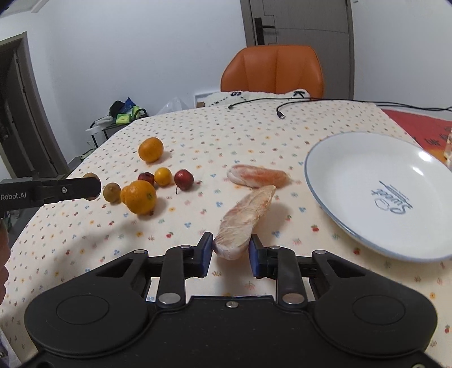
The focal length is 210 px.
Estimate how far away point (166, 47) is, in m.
1.460
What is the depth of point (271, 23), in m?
1.253
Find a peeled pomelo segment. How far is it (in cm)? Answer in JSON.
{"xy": [253, 177], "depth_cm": 23.6}
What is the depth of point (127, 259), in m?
0.082
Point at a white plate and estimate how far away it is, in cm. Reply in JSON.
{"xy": [382, 188], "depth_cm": 20.5}
